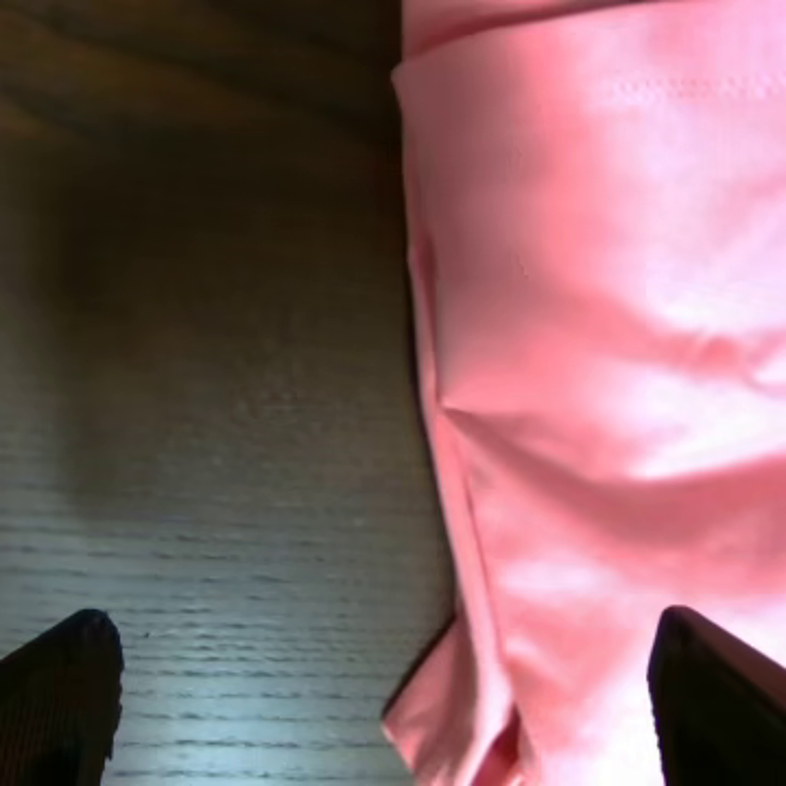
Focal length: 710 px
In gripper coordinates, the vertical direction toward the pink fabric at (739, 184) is up.
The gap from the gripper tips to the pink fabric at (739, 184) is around 12.7cm.
